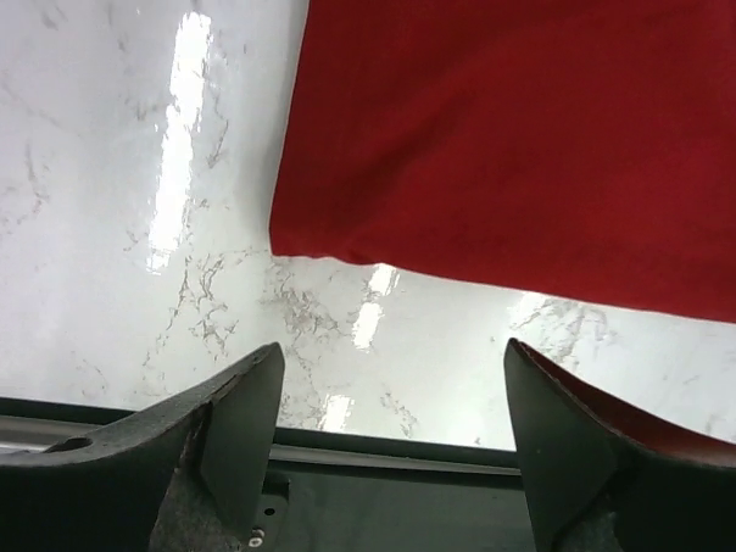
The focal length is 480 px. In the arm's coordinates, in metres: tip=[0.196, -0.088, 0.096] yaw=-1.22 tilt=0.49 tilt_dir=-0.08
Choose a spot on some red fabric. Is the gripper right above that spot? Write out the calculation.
Red fabric: at (580, 149)
Going straight down, the gripper lands at: (354, 257)
Offset right in the image ~ 0.113 m
Offset up in the image ~ 0.046 m
Image right, in the arm's axes = (cos(yaw), sin(yaw)) = (cos(-1.22), sin(-1.22)) = (0.344, -0.939)
Image up, in the arm's axes = (-sin(yaw), cos(yaw)) = (0.939, 0.344)
Move = offset right * image right + offset up * image up = 0.113 * (0.344, -0.939) + 0.046 * (0.939, 0.344) = (0.082, -0.090) m
Target = tip + move = (0.196, -0.088) + (0.082, -0.090) = (0.278, -0.178) m
Length of the move = sqrt(0.082**2 + (-0.090)**2) = 0.122 m
Lined up (within 0.02 m)? 0.122 >= 0.02, so no
